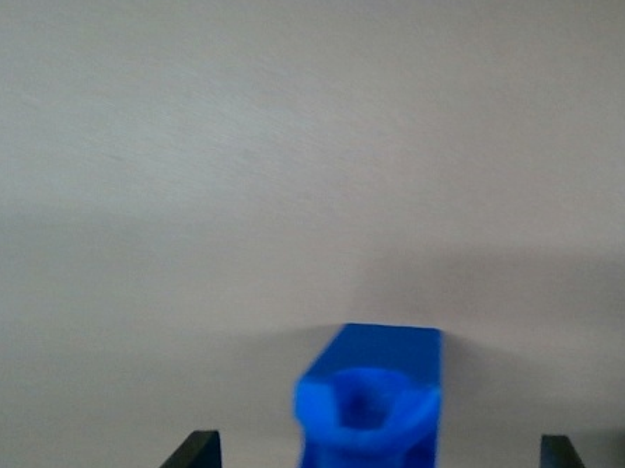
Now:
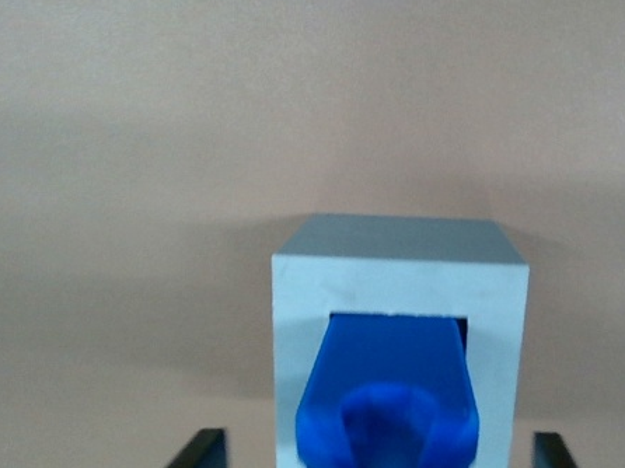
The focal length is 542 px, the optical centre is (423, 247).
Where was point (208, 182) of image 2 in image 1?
[604, 390]
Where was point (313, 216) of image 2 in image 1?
out of view
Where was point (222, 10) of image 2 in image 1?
out of view
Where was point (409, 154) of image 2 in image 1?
out of view
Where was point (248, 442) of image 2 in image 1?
out of view
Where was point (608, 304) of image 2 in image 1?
out of view
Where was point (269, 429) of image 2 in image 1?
out of view
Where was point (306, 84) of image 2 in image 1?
out of view
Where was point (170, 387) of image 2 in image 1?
out of view
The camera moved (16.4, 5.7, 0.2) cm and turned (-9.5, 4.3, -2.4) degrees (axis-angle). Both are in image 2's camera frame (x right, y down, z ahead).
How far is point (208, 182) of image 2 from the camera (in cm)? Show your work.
Match in image 1: (604, 390)
Lens distortion: small
Without the rotation = (604, 390) rotated by (9.5, -4.3, 2.4) degrees = (551, 301)
Disparity in x = 551 - 208 = 343 px
Pixels from centre = 551 - 423 = 128 px
Depth = (focal length × move right - pixels from centre × move ahead) / disparity = (542 × 16.4 - 128 × 0.2) / 343 = (8888.8 - 25.6) / 343 = 8863.2 / 343 = 25.8 cm
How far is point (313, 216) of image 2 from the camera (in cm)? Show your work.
Match in image 1: out of view, so can't triangulate
Depth by eye ≈ 25.6 cm
